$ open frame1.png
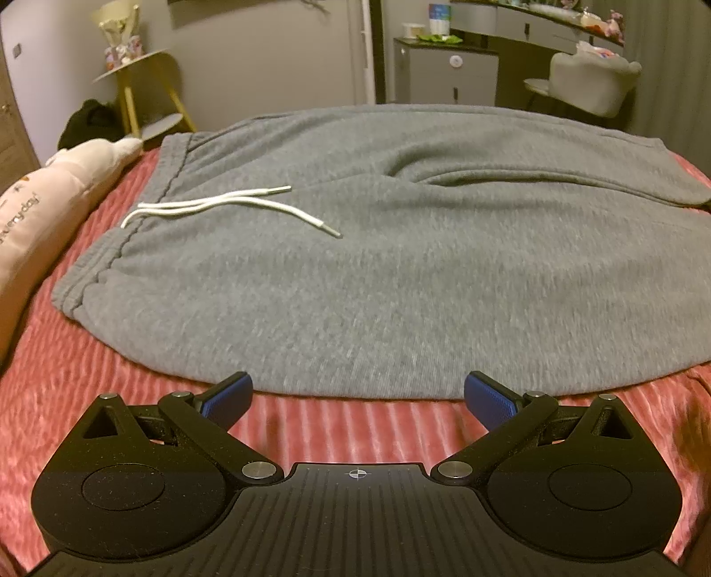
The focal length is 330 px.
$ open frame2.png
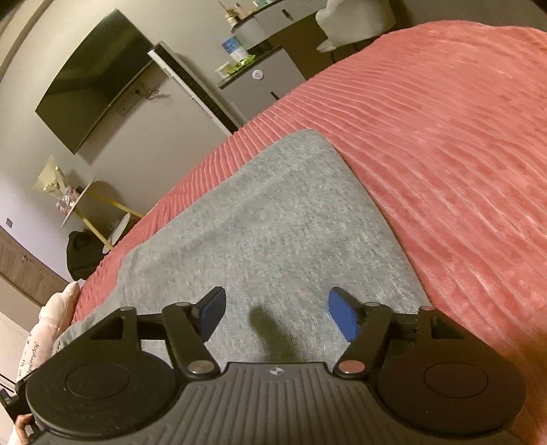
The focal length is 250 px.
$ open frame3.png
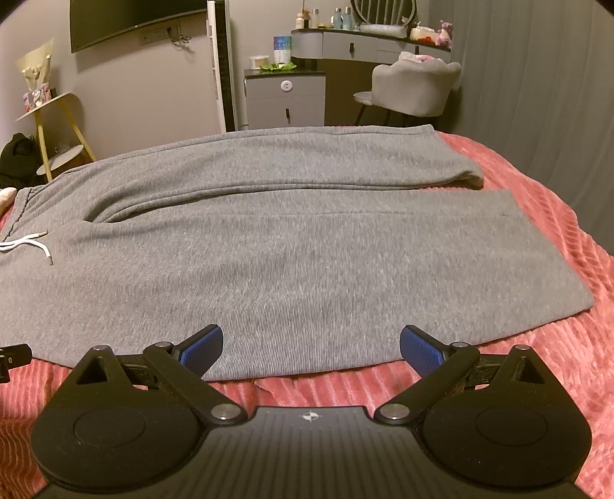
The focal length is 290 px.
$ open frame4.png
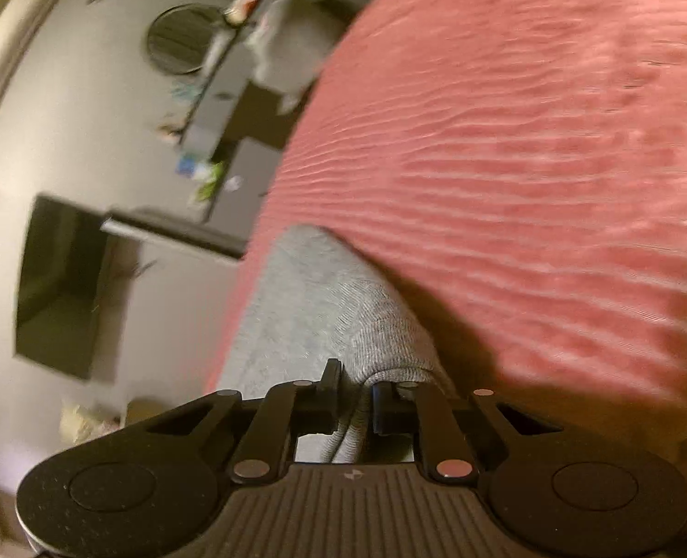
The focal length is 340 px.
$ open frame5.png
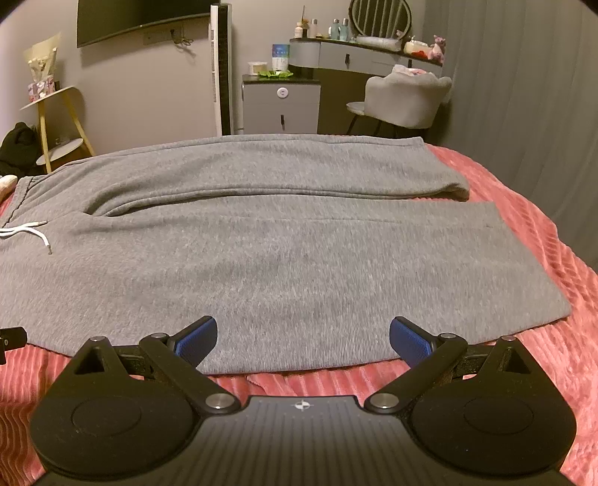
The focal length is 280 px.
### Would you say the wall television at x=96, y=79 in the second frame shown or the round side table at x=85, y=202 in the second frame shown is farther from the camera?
the round side table

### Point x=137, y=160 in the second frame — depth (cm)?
about 179.4 cm

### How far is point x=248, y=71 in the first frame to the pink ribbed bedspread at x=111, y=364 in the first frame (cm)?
about 193.2 cm

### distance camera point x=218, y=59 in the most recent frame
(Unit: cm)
about 130.8 cm

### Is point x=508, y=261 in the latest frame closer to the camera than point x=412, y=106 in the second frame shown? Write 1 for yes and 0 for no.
0

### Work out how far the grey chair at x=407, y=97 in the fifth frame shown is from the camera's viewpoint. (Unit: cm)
about 122.3 cm

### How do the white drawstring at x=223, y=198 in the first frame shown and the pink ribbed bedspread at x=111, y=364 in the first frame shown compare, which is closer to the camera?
the pink ribbed bedspread

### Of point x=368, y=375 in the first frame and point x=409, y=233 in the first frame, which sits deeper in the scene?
point x=409, y=233 in the first frame

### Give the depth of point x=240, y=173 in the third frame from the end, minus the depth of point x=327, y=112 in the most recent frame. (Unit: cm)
-109.5 cm

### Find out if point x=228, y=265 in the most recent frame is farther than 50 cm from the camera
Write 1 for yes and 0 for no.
0

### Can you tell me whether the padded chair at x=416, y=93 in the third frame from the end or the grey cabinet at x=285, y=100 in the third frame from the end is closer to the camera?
the padded chair

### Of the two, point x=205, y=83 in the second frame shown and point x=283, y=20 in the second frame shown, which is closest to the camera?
point x=283, y=20 in the second frame shown

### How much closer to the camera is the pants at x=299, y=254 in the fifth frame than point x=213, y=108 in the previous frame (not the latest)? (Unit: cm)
103.9 cm

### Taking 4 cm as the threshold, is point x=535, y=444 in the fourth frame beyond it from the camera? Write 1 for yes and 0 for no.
1

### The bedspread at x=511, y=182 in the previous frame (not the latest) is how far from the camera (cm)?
about 15.7 cm

